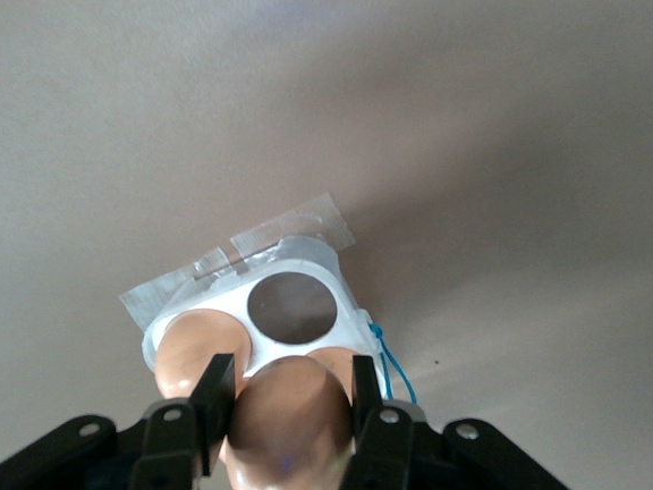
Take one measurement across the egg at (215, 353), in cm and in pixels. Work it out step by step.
True size ≈ 3.9 cm
Opposite edges: (158, 353), (249, 353)
Size in the image = 249 − 158 = 91 px
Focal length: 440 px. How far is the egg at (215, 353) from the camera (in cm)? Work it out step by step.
Distance from the camera = focal length × true size ÷ size in the image = 440 × 3.9 ÷ 91 = 18.9 cm
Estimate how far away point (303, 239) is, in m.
0.217
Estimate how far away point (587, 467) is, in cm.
27.1
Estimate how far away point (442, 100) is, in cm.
19.5
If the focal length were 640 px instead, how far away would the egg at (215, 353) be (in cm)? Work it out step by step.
Distance from the camera = focal length × true size ÷ size in the image = 640 × 3.9 ÷ 91 = 27.4 cm
